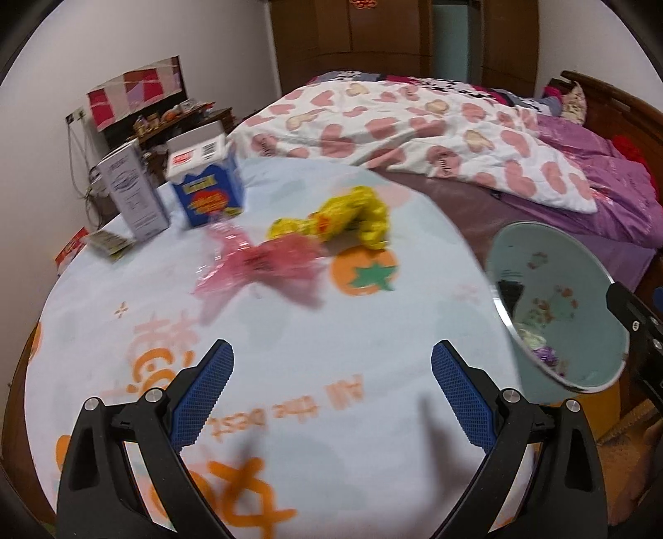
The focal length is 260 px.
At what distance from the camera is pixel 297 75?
296.4 centimetres

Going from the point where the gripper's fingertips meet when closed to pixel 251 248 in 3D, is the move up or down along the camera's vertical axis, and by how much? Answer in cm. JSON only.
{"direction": "up", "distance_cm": 5.4}

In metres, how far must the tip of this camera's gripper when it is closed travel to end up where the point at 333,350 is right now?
0.037

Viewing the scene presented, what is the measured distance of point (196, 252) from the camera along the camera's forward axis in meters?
0.247

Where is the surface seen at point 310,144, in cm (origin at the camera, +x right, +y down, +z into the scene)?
(-6.4, -39.0, 71.0)

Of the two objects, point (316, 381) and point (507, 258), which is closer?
point (316, 381)

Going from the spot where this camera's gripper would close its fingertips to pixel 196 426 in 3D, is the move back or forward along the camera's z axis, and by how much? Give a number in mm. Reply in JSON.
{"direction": "back", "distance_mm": 63}

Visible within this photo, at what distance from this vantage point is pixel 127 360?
16.4 centimetres

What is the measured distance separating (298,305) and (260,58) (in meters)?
4.069

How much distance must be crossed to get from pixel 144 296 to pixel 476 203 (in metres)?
0.759

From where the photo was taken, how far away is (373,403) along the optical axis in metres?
0.136

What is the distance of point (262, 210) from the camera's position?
28.3 centimetres

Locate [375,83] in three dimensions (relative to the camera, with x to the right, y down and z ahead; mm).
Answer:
(197, -849, 911)

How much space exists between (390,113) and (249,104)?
302.3 centimetres

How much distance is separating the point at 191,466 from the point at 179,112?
2268 millimetres

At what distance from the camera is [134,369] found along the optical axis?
15.9 centimetres

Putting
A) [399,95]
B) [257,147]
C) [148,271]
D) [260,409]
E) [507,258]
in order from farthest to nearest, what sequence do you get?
[399,95], [257,147], [507,258], [148,271], [260,409]

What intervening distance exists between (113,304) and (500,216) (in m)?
0.858

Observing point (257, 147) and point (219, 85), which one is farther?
point (219, 85)

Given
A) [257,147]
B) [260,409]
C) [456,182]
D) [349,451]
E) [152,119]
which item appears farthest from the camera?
[152,119]

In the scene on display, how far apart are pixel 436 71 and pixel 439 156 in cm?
347.6

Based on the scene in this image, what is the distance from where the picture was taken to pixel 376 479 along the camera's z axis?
0.340 feet

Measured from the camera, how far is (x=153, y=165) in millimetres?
1376

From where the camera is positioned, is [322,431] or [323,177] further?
[323,177]

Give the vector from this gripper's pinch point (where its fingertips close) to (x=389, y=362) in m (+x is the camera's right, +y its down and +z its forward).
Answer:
(0.037, 0.022, 0.021)

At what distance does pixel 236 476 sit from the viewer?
0.362ft

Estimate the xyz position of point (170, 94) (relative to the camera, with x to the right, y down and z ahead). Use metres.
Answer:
(-1.396, -1.538, 1.471)
